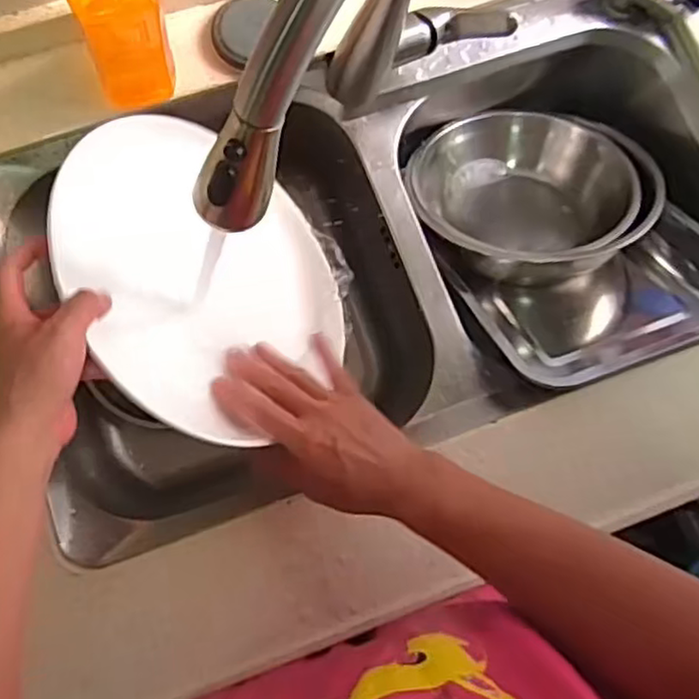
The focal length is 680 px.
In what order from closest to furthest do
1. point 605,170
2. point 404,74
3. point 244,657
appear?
point 244,657 < point 404,74 < point 605,170

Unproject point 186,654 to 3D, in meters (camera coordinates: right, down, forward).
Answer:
(-0.142, 0.256, 0.611)

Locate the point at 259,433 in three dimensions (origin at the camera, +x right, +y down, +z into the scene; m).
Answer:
(-0.071, 0.063, 0.536)

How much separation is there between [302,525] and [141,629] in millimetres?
162

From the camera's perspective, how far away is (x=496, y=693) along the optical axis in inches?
15.66

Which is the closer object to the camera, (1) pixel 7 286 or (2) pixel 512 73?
(1) pixel 7 286

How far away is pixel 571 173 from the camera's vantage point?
31.53 inches

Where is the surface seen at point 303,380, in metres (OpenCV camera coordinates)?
(-0.040, 0.023, 0.570)

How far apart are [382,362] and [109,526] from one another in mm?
363

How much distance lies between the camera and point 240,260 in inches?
25.73

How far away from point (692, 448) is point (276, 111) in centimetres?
53.7

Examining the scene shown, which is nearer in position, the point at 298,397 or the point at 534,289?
the point at 298,397

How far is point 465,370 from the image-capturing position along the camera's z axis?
0.71 meters

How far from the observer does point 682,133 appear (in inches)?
30.27

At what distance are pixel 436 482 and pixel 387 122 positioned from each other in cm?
38.3

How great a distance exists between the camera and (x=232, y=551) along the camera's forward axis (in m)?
0.62

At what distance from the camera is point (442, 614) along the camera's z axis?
0.54m

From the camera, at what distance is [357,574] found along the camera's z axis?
2.057ft

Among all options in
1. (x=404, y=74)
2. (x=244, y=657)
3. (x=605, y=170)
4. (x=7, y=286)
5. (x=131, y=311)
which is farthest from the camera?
(x=605, y=170)

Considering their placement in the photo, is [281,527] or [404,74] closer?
[281,527]

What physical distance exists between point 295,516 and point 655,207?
47.6cm

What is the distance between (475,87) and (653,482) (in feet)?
1.61

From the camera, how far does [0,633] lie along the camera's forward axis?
0.38 meters
